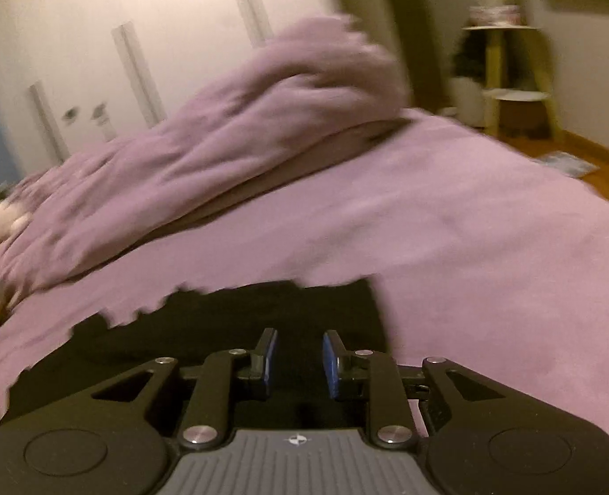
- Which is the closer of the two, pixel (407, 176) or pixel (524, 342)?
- Pixel (524, 342).
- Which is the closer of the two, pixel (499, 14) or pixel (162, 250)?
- Pixel (162, 250).
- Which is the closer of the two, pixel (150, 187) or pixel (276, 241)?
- Pixel (276, 241).
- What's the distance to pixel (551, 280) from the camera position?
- 19.8 cm.
